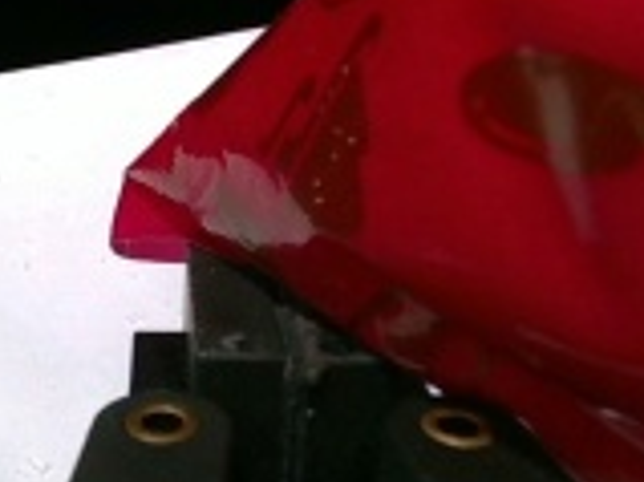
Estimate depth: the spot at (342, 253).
around 0.085 m
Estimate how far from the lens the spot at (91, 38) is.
around 0.492 m
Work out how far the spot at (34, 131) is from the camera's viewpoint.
around 0.365 m
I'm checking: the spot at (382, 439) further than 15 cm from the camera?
no
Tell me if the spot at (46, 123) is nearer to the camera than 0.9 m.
yes
